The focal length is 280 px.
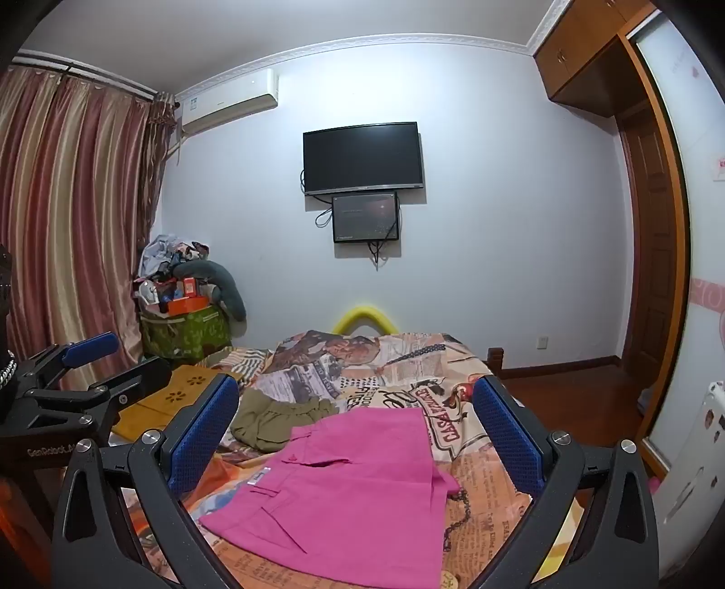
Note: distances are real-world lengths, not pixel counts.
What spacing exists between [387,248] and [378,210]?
250 millimetres

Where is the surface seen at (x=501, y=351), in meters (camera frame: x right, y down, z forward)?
(0.638, 0.218, 1.081)

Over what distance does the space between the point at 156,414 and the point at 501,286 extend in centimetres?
193.0

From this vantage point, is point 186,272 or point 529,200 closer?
point 529,200

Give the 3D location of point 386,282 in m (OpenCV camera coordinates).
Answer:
(0.204, -0.120, 1.753)

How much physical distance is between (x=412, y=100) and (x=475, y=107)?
43.6cm

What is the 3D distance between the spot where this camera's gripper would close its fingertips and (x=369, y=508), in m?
0.33

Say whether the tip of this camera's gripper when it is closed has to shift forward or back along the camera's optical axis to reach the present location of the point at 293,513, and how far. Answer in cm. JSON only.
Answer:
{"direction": "forward", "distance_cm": 16.9}

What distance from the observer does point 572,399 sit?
134.2 centimetres

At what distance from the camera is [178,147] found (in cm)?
178.6

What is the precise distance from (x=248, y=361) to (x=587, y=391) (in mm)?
2143

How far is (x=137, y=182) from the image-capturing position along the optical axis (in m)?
1.55

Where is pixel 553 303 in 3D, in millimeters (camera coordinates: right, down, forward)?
(1403, 16, 1614)

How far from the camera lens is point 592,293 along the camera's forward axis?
1542 millimetres

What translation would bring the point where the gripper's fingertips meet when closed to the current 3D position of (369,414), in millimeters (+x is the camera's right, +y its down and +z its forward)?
(34, 220, 468)

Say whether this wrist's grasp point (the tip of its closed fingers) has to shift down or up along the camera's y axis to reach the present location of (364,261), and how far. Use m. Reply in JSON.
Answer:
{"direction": "up", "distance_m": 0.287}

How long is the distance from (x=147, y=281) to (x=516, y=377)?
2.81 m

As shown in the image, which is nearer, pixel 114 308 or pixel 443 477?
pixel 443 477

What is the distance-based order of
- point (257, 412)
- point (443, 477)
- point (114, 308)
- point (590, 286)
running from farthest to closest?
1. point (590, 286)
2. point (114, 308)
3. point (257, 412)
4. point (443, 477)

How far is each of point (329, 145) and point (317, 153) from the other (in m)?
0.09

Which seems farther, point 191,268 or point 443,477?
point 191,268

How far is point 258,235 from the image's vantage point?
5.970 ft

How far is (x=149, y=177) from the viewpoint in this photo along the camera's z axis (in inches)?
64.59

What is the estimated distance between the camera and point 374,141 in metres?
1.53

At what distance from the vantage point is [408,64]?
1.42 metres

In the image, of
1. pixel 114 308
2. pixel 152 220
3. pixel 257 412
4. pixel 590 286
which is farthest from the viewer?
pixel 152 220

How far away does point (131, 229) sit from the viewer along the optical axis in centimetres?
157.6
